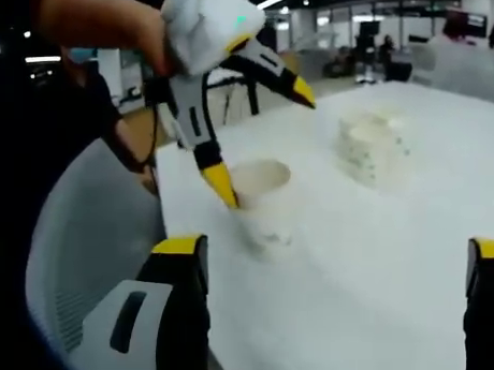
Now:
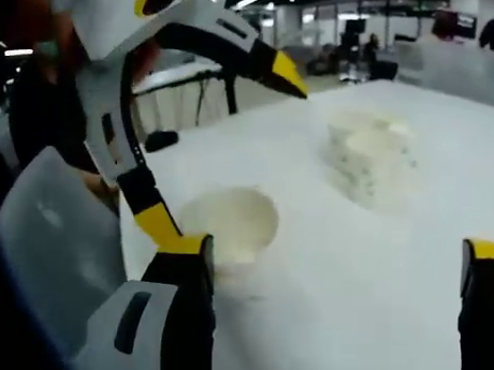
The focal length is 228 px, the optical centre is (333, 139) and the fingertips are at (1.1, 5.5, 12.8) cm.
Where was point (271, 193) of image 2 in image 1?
[291, 177]
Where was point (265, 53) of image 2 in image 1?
[290, 77]
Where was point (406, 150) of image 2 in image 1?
[413, 146]
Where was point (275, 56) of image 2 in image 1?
[296, 78]
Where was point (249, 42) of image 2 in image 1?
[279, 69]
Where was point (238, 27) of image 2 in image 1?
[272, 59]
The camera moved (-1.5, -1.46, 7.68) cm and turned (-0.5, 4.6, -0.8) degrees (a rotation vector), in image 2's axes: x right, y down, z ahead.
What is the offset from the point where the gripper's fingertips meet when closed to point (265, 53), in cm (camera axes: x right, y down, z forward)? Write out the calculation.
In image 1: (290, 77)
Lens distortion: too large to triangulate
Estimated depth ≈ 15.9 cm
Right of the camera ≈ -5.2 cm
Down from the camera ≈ -6.6 cm
Offset = (right, down, depth) - fingertips = (-5.2, -6.6, 15.9) - (1.1, 5.5, 12.8) = (-6.3, -12.1, 3.1) cm
Between the fingers? no
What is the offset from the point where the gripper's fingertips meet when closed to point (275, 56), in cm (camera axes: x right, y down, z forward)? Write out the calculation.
In image 1: (296, 78)
Lens distortion: too large to triangulate
Estimated depth ≈ 16.5 cm
Right of the camera ≈ -4.6 cm
Down from the camera ≈ -6.5 cm
Offset = (right, down, depth) - fingertips = (-4.6, -6.5, 16.5) - (1.1, 5.5, 12.8) = (-5.7, -12.0, 3.7) cm
Between the fingers? no
